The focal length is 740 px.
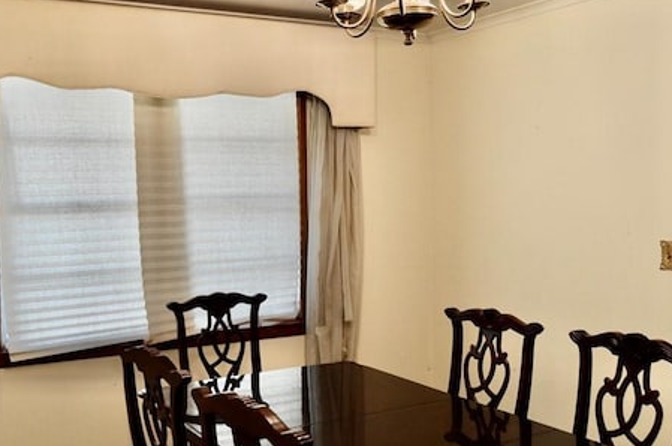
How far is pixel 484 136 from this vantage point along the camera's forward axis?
162 inches

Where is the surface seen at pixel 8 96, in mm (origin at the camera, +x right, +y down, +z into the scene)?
(-1489, -575, 3265)

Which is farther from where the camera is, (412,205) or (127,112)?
(412,205)

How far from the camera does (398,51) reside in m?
4.32

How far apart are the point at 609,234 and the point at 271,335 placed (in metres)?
1.76

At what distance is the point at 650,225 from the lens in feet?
10.7

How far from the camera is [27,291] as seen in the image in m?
3.30

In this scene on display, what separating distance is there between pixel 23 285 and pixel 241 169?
1.22 m

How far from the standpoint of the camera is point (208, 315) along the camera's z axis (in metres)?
3.29

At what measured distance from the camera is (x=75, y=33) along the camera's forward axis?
3269 millimetres

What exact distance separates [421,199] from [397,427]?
90.9 inches

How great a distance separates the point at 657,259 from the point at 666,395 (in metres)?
0.59

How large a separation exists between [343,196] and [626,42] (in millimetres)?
1573

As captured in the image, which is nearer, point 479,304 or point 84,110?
point 84,110

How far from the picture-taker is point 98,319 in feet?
11.4

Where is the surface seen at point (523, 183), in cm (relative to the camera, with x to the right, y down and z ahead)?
(97, -21, 390)

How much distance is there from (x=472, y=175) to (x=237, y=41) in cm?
152

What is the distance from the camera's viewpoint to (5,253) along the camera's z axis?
326 cm

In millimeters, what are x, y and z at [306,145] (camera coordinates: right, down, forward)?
(-166, -424, 4043)

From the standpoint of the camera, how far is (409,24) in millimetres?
2152

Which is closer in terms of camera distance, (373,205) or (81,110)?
(81,110)
